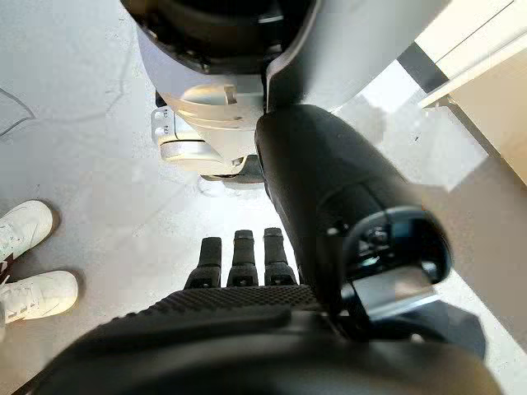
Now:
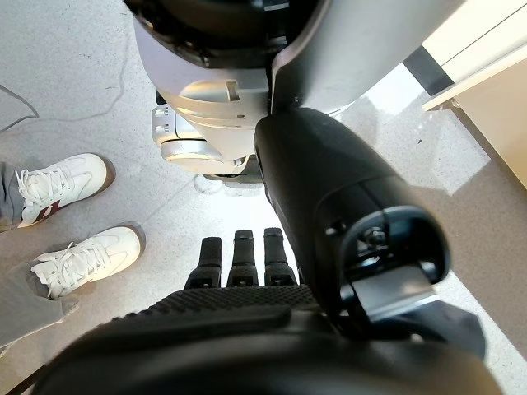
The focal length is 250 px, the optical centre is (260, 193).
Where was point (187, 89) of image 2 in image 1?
moved
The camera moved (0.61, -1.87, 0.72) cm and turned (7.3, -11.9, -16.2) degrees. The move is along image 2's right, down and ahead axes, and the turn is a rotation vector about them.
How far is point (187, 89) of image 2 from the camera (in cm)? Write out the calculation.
Same point in image 1: it moved, so can't triangulate
Depth by eye ≈ 15.3 cm
